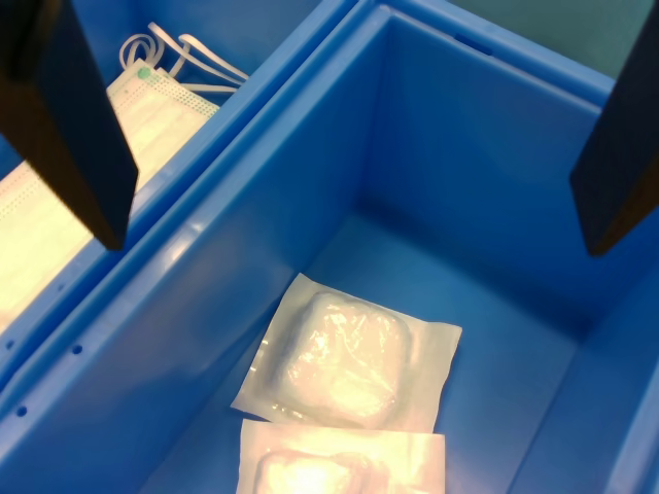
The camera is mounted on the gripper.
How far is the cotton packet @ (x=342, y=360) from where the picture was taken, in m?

Roughly 0.260 m from the viewpoint.

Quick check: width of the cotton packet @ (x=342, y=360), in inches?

Best guess: 2.2 in.

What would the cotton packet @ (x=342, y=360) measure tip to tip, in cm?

8.0 cm, roughly.

